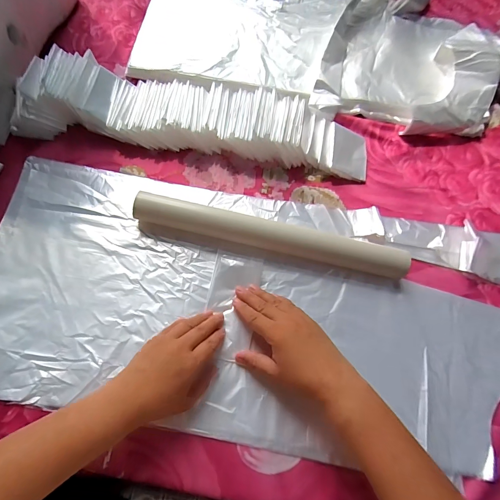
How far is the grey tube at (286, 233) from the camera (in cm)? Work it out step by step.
Opposite edges: (133, 205), (409, 267)
Real size ~ 37.9 cm
Size in the image = sqrt((409 - 133)**2 + (267 - 205)**2) = 283 px
Focal length ~ 310 px
Depth = focal length * real size / size in the image = 310 * 37.9 / 283 = 41.5 cm
